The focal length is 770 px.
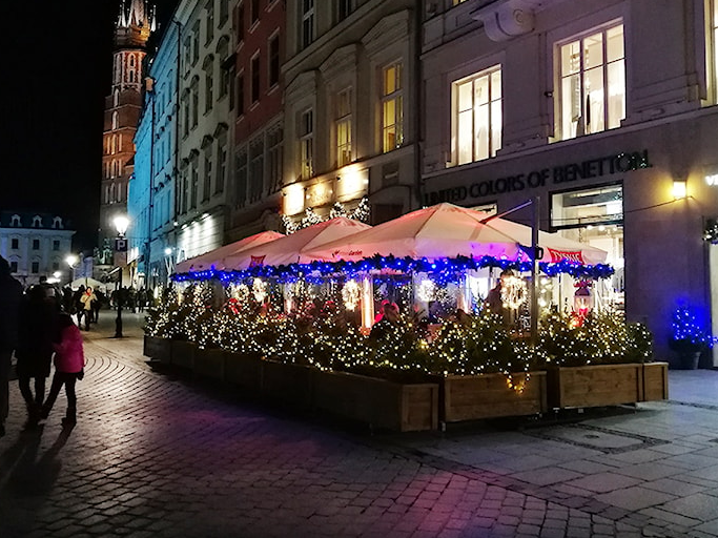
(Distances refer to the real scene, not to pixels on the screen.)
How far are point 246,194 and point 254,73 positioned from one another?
5.57 metres

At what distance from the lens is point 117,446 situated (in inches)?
330

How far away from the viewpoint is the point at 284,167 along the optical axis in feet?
97.9

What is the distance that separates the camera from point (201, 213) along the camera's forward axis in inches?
1650

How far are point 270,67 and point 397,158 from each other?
12.5 metres

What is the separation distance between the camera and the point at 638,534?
5.43 metres

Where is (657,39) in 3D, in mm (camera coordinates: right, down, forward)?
(5839, -4494, 14908)

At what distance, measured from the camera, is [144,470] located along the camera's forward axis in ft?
23.7

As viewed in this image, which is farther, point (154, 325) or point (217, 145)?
point (217, 145)

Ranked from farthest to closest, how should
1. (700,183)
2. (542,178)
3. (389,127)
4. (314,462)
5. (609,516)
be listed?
1. (389,127)
2. (542,178)
3. (700,183)
4. (314,462)
5. (609,516)

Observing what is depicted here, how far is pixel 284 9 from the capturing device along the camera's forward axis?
30.8 metres

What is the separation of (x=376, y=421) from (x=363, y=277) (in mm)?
5735

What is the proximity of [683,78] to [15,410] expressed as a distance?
12.8m

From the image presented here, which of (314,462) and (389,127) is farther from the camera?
(389,127)

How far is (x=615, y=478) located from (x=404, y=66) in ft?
55.9

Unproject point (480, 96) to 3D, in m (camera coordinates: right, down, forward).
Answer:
(3.19, -4.53, 19.99)

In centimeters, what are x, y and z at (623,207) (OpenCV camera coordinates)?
(538, -125, 1562)

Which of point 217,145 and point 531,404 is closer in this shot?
point 531,404

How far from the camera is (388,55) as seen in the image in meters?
23.0

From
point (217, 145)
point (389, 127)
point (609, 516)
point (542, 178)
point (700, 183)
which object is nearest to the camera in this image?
point (609, 516)

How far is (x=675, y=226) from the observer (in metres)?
14.6

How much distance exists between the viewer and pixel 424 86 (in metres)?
21.4

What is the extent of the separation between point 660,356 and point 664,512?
973cm
